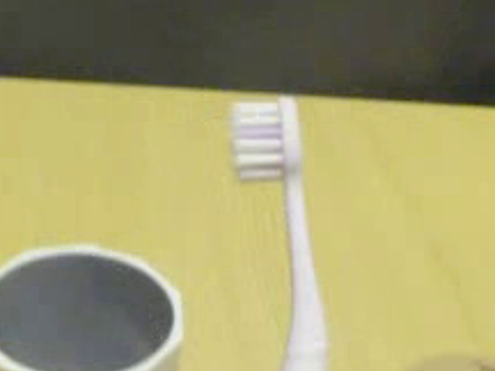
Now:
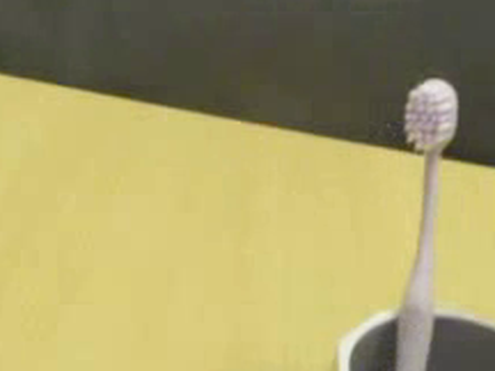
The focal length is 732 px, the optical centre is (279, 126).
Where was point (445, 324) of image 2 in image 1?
[80, 263]
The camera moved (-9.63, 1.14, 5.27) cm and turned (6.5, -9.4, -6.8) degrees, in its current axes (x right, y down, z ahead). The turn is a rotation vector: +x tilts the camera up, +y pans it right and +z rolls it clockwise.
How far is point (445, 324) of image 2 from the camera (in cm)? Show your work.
Same point in image 1: (80, 263)
Lens distortion: too large to triangulate
Depth by eye: about 24.0 cm
